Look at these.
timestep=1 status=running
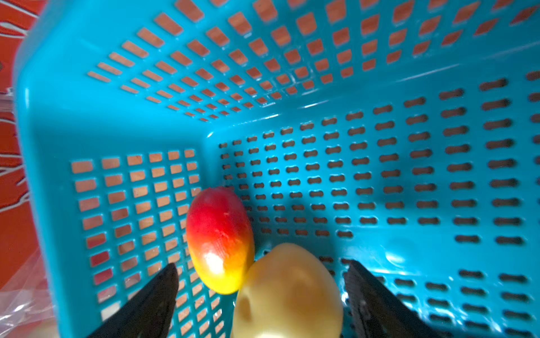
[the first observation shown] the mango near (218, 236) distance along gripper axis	30 mm.
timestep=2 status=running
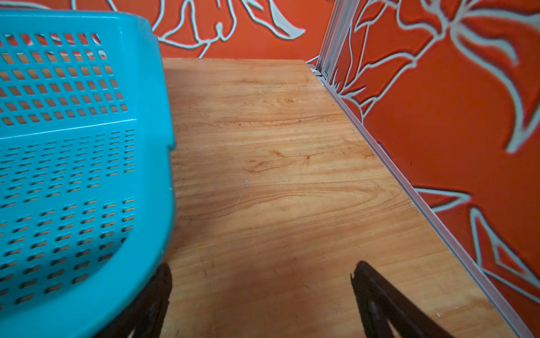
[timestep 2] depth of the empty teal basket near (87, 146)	211 mm.
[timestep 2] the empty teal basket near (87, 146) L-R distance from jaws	Left by 194 mm.
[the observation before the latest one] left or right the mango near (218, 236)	Left.
